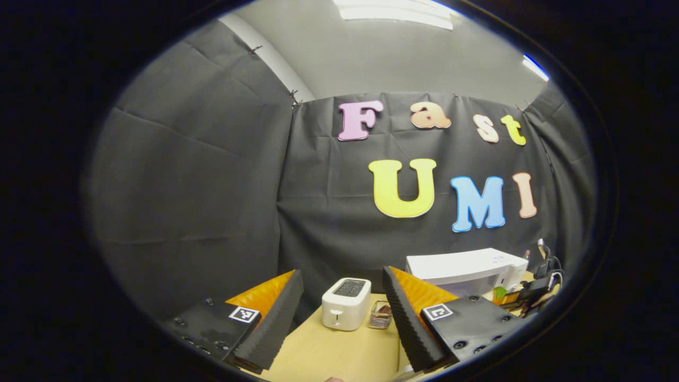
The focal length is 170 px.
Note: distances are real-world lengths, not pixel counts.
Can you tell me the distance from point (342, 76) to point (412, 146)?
2047 mm

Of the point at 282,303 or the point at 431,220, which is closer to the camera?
the point at 282,303

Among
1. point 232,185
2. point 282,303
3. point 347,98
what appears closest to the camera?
point 282,303

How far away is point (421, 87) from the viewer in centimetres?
178.8

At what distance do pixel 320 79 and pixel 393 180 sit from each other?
7.780 feet

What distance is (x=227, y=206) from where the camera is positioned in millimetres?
611

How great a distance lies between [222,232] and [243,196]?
0.726ft

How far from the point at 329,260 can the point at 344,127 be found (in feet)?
2.936

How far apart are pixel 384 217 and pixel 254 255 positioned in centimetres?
66.9

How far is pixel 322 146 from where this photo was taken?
984mm

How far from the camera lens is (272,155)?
0.909 metres

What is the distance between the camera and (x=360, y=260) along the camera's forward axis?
762 millimetres

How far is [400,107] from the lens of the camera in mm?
960

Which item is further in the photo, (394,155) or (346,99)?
(346,99)

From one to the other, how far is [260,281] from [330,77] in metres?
2.850

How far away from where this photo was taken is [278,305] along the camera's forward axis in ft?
0.263

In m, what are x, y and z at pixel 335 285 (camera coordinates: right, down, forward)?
(-0.017, 0.384, 0.550)

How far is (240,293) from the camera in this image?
0.553 m

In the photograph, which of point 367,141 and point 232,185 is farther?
point 367,141

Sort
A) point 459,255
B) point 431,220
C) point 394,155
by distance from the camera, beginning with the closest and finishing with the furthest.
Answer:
point 459,255 → point 431,220 → point 394,155

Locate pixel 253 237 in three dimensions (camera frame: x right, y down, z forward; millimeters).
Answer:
(-417, 236, 722)

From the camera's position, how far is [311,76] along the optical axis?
198.1 cm

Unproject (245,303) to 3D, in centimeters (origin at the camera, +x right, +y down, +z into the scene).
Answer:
(-6.0, 8.0, 7.4)
